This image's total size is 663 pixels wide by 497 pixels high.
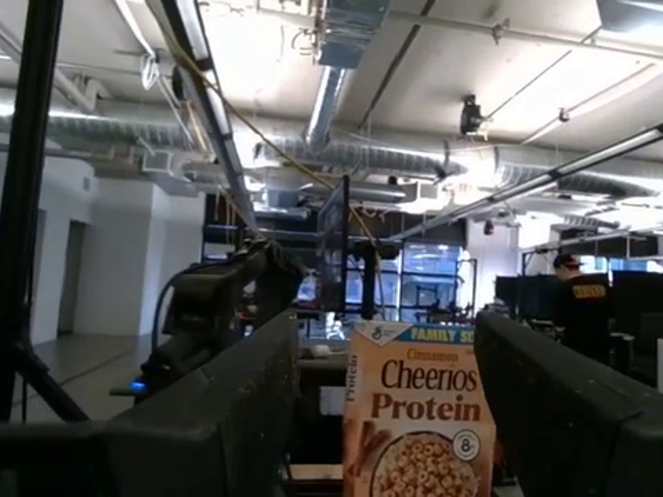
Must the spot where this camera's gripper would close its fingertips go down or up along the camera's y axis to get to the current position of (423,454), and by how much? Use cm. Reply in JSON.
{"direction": "down", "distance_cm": 25.5}

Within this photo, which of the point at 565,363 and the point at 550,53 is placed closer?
the point at 565,363

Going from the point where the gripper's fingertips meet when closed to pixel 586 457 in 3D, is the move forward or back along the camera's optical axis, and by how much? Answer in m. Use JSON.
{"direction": "back", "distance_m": 0.044}

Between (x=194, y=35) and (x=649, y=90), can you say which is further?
(x=649, y=90)

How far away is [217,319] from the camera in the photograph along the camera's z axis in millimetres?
562

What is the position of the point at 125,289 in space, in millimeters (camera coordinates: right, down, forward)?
(-2451, 485, 5433)

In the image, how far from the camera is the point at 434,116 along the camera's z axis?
419.0cm

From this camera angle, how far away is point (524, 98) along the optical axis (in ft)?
12.25

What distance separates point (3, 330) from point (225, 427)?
2.461 ft

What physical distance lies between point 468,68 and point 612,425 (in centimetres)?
376.9

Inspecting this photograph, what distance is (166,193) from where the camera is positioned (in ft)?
18.56

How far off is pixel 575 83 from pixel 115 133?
13.309 feet

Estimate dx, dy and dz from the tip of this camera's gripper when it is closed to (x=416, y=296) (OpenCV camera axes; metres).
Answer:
(0.956, 0.524, 4.982)

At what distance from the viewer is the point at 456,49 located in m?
3.18

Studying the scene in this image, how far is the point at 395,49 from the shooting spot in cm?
324.0

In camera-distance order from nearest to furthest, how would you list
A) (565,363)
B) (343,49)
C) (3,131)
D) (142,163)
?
(565,363) → (343,49) → (3,131) → (142,163)

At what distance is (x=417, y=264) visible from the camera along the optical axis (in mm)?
5193

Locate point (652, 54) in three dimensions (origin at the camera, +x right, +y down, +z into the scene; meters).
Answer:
(2.162, -1.306, 2.918)

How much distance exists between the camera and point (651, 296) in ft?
14.48

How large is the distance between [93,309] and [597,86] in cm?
563.7

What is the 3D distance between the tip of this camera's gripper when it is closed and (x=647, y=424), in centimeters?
5.9

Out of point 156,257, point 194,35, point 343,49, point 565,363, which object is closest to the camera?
point 565,363

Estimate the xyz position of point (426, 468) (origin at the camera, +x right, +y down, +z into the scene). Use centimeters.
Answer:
(12.6, 29.3, 58.8)

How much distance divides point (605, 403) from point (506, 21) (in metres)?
3.32

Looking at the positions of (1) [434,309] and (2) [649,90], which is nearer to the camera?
(2) [649,90]

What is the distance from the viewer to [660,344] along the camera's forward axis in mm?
3557

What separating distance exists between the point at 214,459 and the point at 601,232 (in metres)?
5.83
